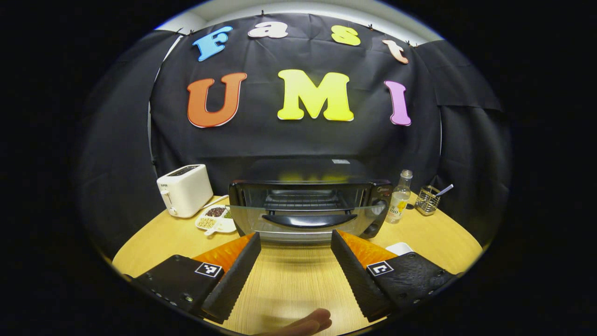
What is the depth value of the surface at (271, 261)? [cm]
27.4 cm, roughly.
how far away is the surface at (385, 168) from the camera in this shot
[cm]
It's roughly 66.0 cm from the lens.
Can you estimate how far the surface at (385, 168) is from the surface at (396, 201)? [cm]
Estimated: 37.0 cm.
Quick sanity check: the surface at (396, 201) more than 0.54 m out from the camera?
No.
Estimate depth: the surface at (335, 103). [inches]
The depth is 22.8 in.
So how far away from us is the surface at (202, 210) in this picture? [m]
Somewhere near 0.448 m.
